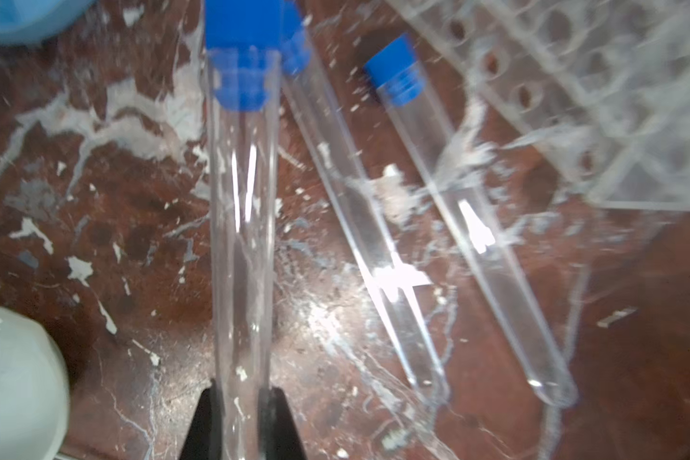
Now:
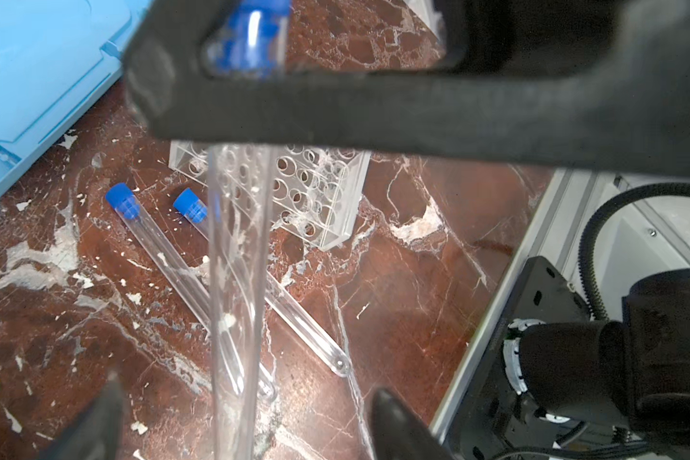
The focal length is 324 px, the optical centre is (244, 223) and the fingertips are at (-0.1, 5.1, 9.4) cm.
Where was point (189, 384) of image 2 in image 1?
[323, 340]
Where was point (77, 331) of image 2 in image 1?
[190, 231]
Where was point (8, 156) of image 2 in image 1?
out of view
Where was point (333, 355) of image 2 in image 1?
[543, 365]
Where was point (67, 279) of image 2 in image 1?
[185, 153]
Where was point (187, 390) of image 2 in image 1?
[318, 348]
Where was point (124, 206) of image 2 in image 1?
[288, 49]
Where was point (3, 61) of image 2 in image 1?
out of view
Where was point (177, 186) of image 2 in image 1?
[375, 27]
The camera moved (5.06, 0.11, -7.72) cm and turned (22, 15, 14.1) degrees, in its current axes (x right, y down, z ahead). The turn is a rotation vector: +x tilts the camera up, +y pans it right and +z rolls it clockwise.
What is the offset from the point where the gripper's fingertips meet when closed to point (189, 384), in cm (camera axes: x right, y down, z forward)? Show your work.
In image 1: (323, 340)
Lens distortion: small
Corrected for the turn = (323, 340) rotated by (-22, -15, -14.1) degrees = (293, 482)
Parallax in x = 293 - 189 = 104 px
Pixels from centre = 293 - 244 = 49 px
Depth = (focal length * move right - pixels from centre * move ahead) / parallax = (324 * 5.06 - 49 * (-7.72)) / 104 = (1639.44 - (-378.28)) / 104 = 2017.72 / 104 = 19.4 cm
Right of the camera: about -3.3 cm
Down from the camera: about 9.0 cm
From the fingertips = (right, down, depth) - fingertips = (-3.3, 9.0, 19.4) - (-0.1, 5.1, 9.4) = (-3.2, 3.9, 10.0) cm
Between the fingers? no
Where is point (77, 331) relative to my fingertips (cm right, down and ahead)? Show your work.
In image 1: (190, 231)
Lens distortion: small, but non-square pixels can throw off triangulation
Depth by eye: about 18.8 cm
Right of the camera: about -9.8 cm
Down from the camera: about 5.9 cm
From the fingertips = (right, down, depth) - fingertips = (-9.8, 5.9, 18.8) - (-0.1, 5.1, 9.4) = (-9.7, 0.8, 9.4) cm
Between the fingers? no
